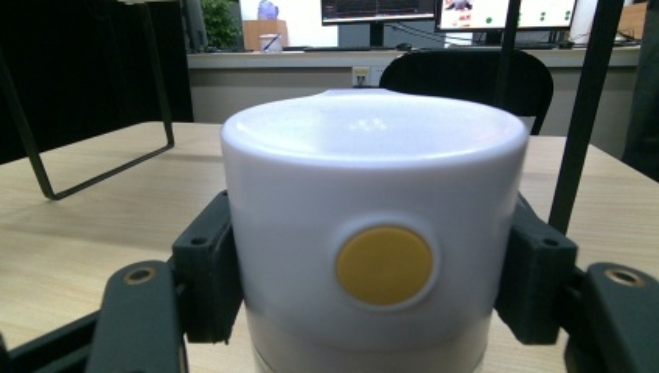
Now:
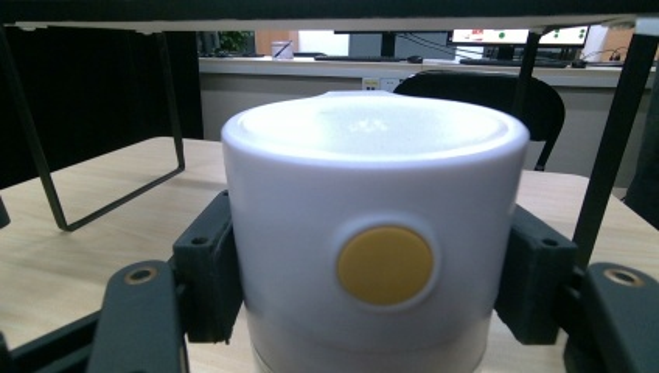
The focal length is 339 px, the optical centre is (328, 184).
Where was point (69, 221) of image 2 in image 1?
[56, 191]
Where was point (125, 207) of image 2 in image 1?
[113, 178]
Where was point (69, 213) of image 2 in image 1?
[56, 185]
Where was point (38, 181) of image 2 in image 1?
[25, 160]
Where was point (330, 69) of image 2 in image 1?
[319, 59]
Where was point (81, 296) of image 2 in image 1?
[68, 251]
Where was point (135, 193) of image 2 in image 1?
[124, 166]
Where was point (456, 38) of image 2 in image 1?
[443, 24]
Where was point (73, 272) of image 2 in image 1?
[60, 232]
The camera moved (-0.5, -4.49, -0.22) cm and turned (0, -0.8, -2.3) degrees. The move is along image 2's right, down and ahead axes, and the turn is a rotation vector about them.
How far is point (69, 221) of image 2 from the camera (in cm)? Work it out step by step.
In image 1: (56, 191)
Lens distortion: small
With the camera's turn undone = (56, 191) rotated by (0, 0.8, 2.3) degrees = (64, 180)
Disparity in y = 180 - 221 = -41 px
Pixels from centre = 180 - 184 = -4 px
Depth = (focal length × move down - pixels from centre × move ahead) / disparity = (339 × (-4.49) - (-4) × (-0.22)) / (-41) = (-1522.11 - 0.88) / (-41) = -1522.99 / (-41) = 37.1 cm
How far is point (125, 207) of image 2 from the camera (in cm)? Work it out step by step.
In image 1: (113, 178)
Lens distortion: small
With the camera's turn undone = (113, 178) rotated by (0, 0.8, 2.3) degrees = (120, 170)
Disparity in y = 170 - 207 = -37 px
Pixels from centre = 170 - 184 = -14 px
Depth = (focal length × move down - pixels from centre × move ahead) / disparity = (339 × (-4.49) - (-14) × (-0.22)) / (-37) = (-1522.11 - 3.08) / (-37) = -1525.19 / (-37) = 41.2 cm
